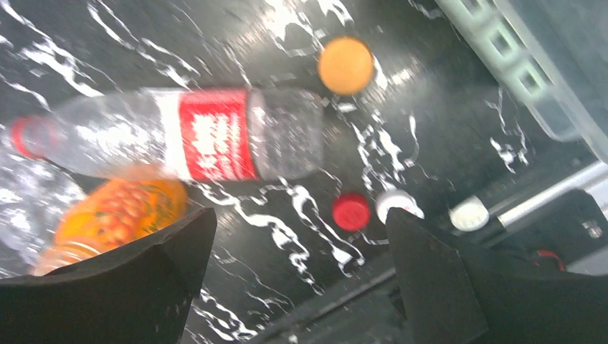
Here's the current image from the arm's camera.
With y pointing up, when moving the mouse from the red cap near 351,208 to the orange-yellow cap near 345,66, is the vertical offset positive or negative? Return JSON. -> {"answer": "positive"}
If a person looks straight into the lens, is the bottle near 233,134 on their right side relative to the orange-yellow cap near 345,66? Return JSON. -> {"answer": "yes"}
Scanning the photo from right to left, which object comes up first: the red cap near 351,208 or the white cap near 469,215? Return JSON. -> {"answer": "the white cap"}
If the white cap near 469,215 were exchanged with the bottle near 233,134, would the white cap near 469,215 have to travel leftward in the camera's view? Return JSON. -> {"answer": "yes"}
